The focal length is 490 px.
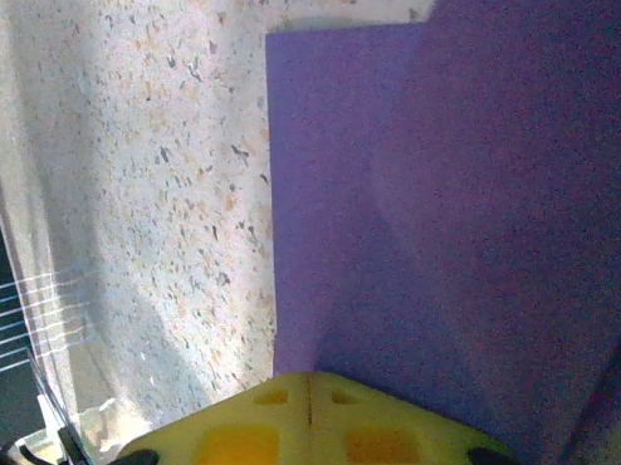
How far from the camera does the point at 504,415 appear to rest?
2.54 inches

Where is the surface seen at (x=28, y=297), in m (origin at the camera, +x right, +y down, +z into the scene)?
(-0.288, 0.066, 0.497)

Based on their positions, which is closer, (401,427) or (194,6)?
(401,427)

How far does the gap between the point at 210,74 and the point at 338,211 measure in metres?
0.05

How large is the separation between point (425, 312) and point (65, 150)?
0.20m

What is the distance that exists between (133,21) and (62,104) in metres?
0.10

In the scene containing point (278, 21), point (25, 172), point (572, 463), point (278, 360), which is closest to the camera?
point (572, 463)

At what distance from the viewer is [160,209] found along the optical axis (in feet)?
0.48

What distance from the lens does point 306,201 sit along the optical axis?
0.09 m

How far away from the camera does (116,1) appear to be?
13.3 cm

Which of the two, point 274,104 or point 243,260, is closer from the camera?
point 274,104

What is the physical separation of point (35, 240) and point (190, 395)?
259 millimetres

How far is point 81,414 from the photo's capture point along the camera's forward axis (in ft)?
1.29

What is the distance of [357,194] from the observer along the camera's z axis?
0.07 m

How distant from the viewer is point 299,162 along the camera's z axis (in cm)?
8.4

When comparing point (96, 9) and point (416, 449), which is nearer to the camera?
point (416, 449)

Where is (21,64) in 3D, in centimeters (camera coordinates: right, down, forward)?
(-15.2, -8.8, 25.2)

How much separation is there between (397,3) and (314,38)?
0.051ft

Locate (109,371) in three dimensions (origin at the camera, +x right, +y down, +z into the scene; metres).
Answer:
(-0.107, 0.074, 0.261)

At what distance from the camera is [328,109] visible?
0.246ft

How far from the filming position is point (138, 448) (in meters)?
0.07

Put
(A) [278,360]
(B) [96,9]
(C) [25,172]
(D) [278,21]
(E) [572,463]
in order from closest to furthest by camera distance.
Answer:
(E) [572,463] → (D) [278,21] → (A) [278,360] → (B) [96,9] → (C) [25,172]
